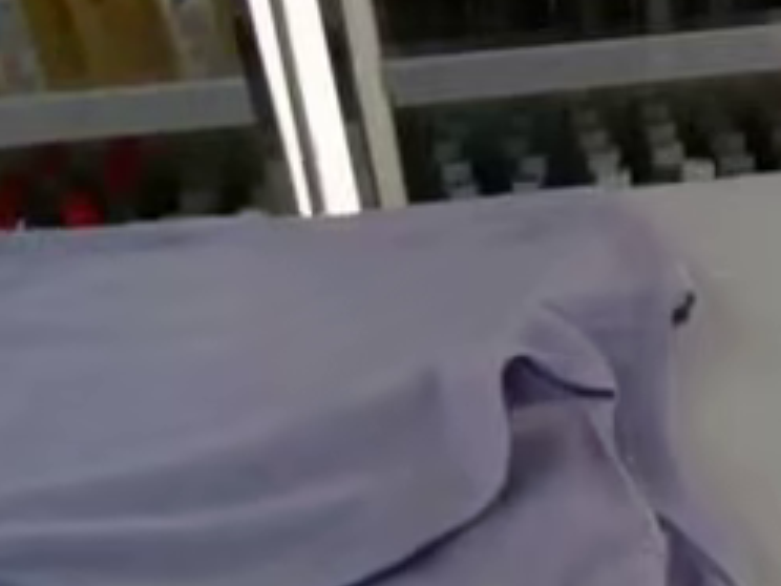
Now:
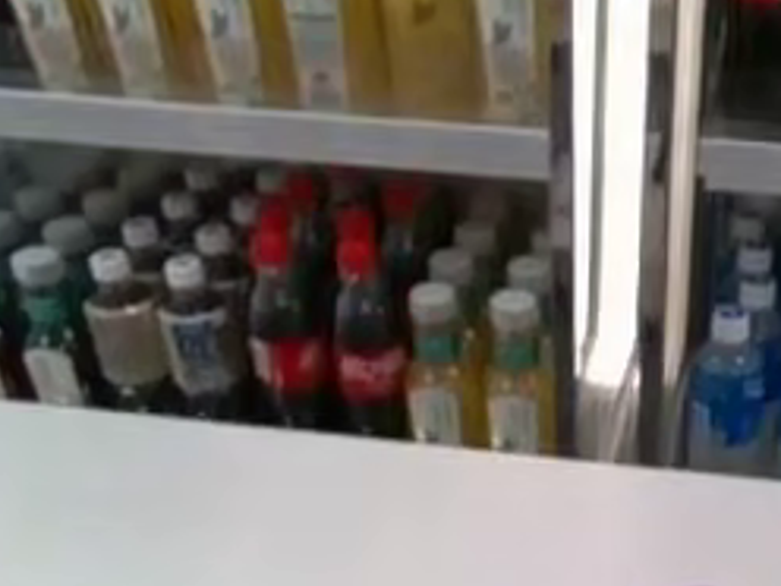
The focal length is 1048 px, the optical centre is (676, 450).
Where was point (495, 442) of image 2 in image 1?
hidden
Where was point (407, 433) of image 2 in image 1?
hidden
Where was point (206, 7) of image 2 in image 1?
out of view
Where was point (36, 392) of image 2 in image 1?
out of view
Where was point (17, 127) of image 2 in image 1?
out of view
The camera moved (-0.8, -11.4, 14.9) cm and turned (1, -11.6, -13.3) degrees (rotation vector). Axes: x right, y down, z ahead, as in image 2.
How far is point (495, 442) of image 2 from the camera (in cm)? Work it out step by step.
Same point in image 1: hidden, so can't triangulate
Depth ≈ 94.2 cm
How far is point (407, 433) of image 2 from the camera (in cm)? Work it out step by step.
Same point in image 1: hidden, so can't triangulate
Depth ≈ 95.4 cm
